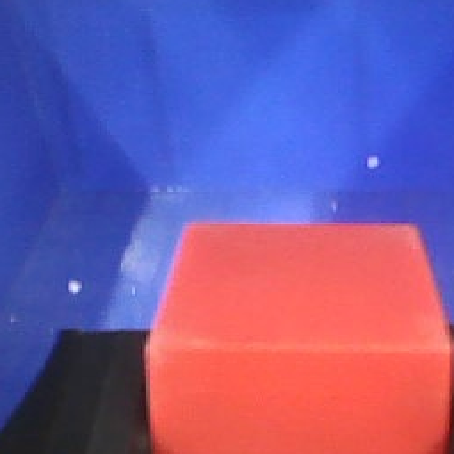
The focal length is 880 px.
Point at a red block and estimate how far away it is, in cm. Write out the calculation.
Position in the image: (301, 355)
Opposite edges: (150, 405), (449, 405)
Size in pixels = 449 - 150 = 299 px
Real size ≈ 3.5 cm
Depth = focal length * real size / size in pixels = 880 * 3.5 / 299 = 10.3 cm
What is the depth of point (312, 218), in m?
0.58
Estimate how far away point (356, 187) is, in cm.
60.5
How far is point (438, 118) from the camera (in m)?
0.57
